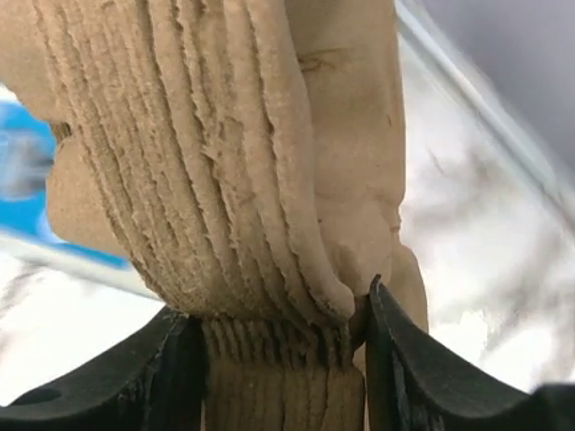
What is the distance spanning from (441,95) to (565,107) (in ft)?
0.280

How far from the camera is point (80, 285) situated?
396 mm

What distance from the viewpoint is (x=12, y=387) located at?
0.394 meters

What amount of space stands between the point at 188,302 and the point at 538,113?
34.7 cm

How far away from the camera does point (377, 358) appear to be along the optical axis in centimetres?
10.8

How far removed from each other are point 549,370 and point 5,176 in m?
0.410

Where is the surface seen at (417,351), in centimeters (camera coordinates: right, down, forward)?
(2.3, 2.5, 9.2)

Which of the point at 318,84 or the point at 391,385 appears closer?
the point at 391,385

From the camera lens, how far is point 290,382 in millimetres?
108

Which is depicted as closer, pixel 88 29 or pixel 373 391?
pixel 88 29

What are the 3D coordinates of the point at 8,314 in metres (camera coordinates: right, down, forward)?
(-0.210, 0.075, 0.399)

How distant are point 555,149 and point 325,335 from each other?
34.6 centimetres

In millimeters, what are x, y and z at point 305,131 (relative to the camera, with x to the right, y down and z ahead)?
(3, -14, 86)

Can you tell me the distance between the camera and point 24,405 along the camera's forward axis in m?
0.069

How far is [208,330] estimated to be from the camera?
113 millimetres

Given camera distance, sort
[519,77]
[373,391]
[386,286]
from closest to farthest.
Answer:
[373,391] < [386,286] < [519,77]

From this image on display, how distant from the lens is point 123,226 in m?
0.098

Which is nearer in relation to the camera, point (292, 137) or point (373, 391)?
point (292, 137)

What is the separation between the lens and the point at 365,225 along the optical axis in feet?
0.400

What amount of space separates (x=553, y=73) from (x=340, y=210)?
11.24 inches

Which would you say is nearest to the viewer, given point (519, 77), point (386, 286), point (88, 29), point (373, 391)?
point (88, 29)

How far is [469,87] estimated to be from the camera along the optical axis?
38.7 cm

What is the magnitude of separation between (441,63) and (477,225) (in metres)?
0.125
